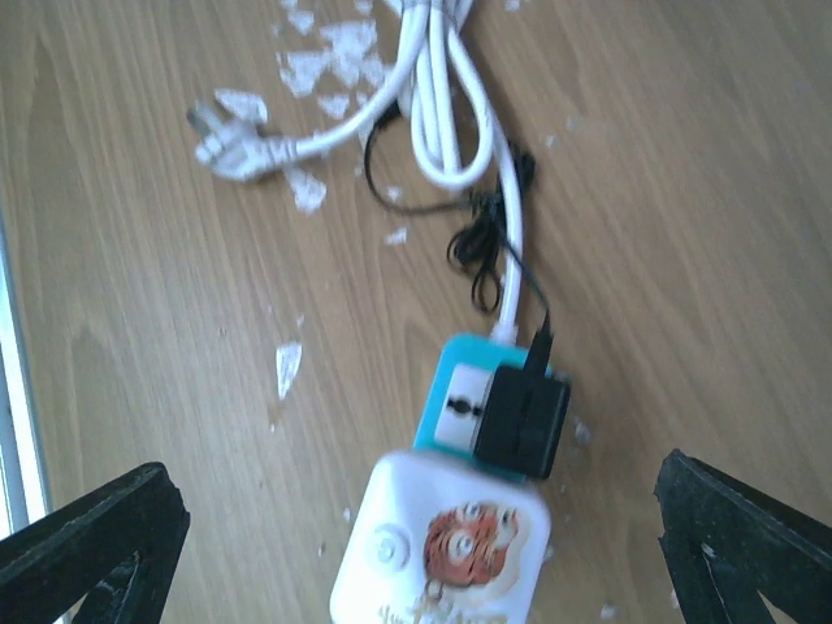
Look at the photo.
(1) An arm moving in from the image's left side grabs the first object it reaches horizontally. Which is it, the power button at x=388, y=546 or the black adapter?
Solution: the power button
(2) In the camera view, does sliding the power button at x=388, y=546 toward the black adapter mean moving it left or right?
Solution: right
